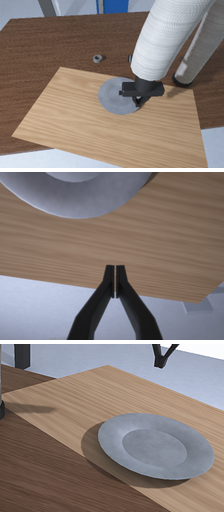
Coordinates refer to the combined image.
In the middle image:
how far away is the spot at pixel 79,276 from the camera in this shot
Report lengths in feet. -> 1.0 ft
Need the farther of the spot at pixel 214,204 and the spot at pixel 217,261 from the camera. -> The spot at pixel 217,261
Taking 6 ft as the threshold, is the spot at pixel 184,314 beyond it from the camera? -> Yes
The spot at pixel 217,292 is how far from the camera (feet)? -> 6.3 ft
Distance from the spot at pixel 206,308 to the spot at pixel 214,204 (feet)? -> 5.7 ft
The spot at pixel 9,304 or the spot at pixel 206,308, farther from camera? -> The spot at pixel 9,304
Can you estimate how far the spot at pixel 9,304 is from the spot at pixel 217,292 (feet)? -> 9.2 ft
